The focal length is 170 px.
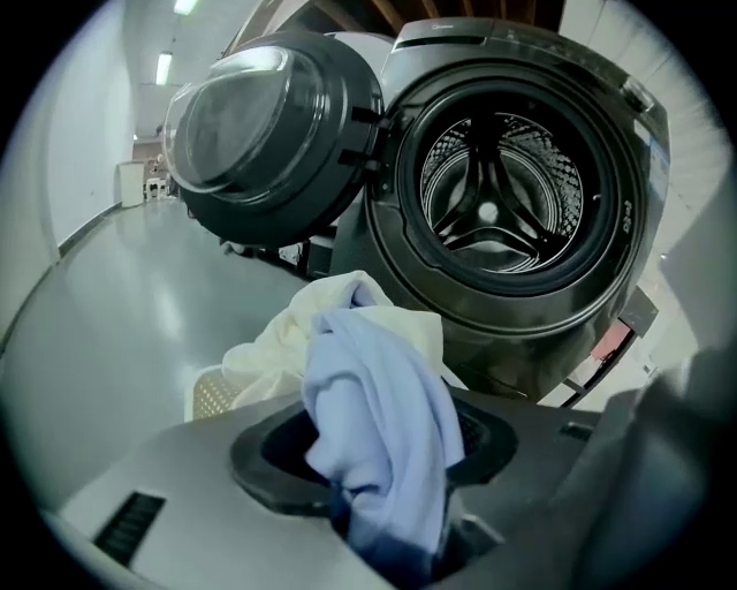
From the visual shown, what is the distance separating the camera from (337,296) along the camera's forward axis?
13.4 centimetres

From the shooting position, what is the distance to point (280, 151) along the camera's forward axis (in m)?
0.20

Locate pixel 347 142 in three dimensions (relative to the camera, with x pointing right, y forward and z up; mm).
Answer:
(-33, 227, 252)

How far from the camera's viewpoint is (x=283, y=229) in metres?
0.31

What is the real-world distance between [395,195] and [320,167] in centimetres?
14.3

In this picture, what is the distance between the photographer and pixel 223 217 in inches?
10.65

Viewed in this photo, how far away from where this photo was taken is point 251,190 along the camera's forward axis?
239mm

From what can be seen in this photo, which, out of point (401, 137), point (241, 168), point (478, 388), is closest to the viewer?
point (241, 168)

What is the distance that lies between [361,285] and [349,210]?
0.908ft

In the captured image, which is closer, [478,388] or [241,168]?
[241,168]

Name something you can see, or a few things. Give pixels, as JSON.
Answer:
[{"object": "pale lilac cloth", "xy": [379, 414]}, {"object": "cream cloth", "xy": [288, 335]}]

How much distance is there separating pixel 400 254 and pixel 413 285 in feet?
0.22

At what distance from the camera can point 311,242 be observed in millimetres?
571

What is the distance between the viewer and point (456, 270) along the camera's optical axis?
0.29 metres

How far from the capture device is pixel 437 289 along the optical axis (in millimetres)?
313

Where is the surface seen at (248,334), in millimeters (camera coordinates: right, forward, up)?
(-325, 413, -105)

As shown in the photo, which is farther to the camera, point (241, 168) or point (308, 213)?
point (308, 213)

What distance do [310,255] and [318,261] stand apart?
41mm
